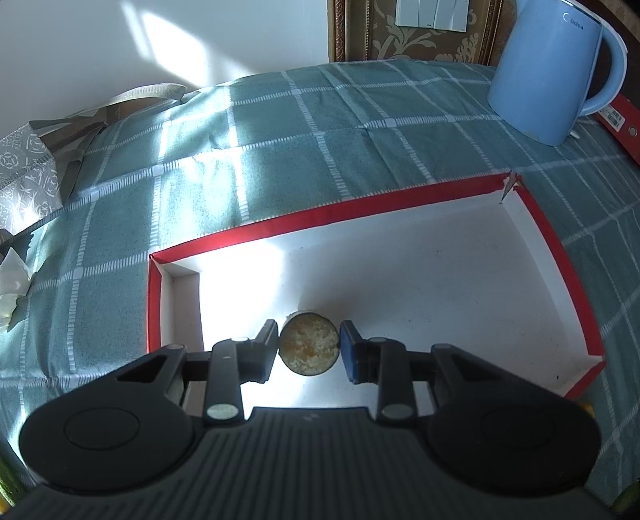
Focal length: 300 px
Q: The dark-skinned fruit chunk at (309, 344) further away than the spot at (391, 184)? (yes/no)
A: no
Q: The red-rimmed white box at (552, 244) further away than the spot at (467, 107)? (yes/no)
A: no
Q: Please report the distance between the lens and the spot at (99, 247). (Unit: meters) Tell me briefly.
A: Measured from the camera, the spot at (99, 247) is 0.242 m away.
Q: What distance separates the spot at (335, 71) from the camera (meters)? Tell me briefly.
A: The spot at (335, 71) has a depth from the camera of 0.399 m.
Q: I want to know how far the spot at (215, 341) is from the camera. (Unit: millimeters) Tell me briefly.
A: The spot at (215, 341) is at a depth of 193 mm.
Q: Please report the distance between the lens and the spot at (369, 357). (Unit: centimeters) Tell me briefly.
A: The spot at (369, 357) lies at roughly 10.0 cm from the camera.
